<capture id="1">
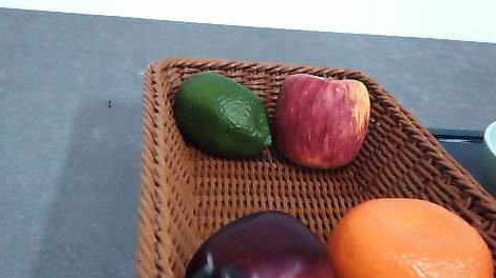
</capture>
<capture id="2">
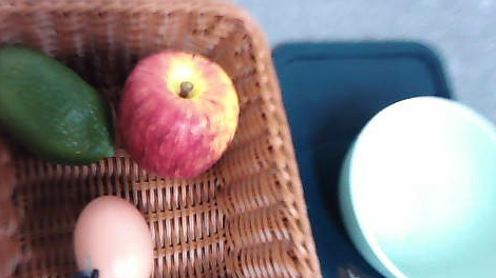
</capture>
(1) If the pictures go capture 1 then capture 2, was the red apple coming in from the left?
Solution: no
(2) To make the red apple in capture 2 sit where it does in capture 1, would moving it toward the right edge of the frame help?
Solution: yes
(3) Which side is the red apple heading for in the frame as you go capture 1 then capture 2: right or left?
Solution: left
